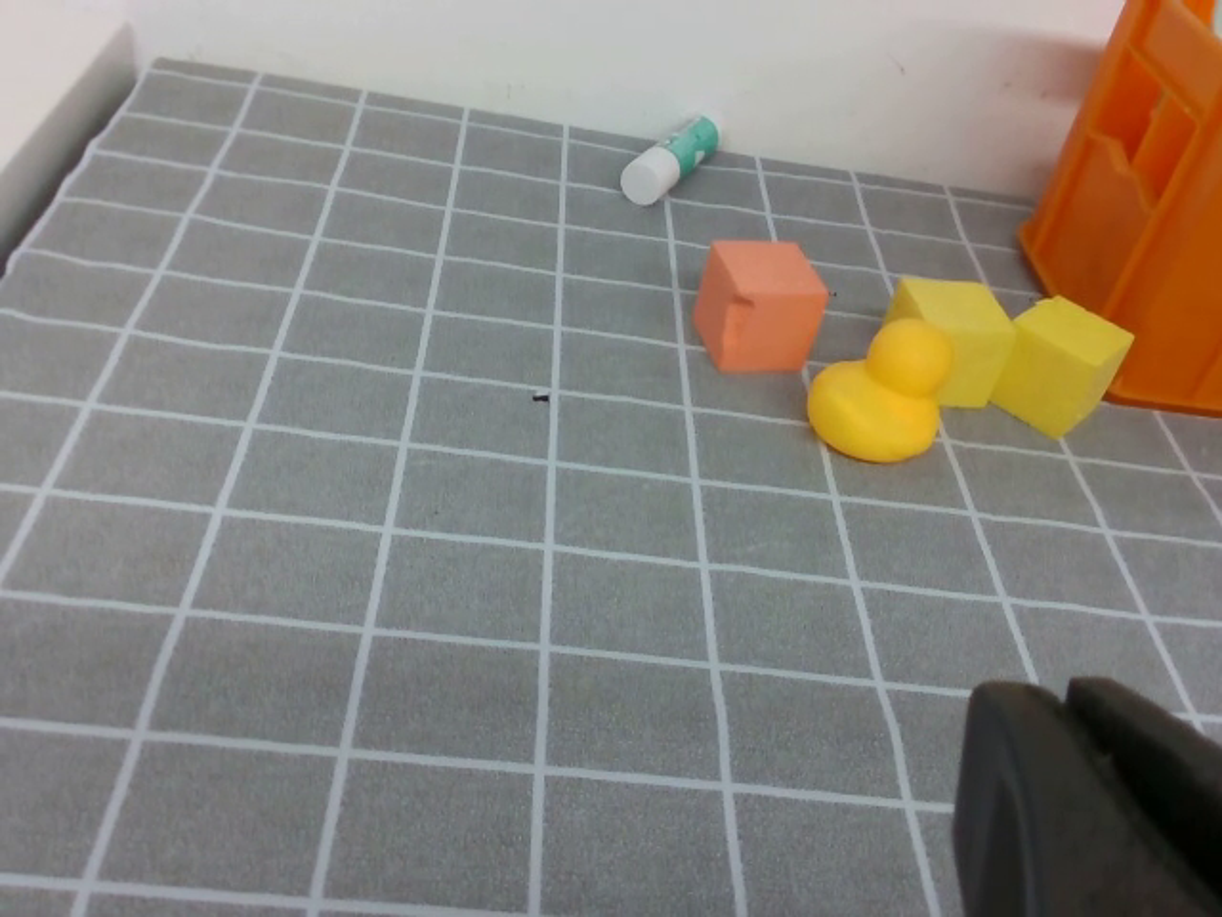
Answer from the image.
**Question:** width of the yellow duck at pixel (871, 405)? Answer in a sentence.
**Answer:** A grasp on the yellow duck at pixel (871, 405) requires a jaw opening of about 44 mm.

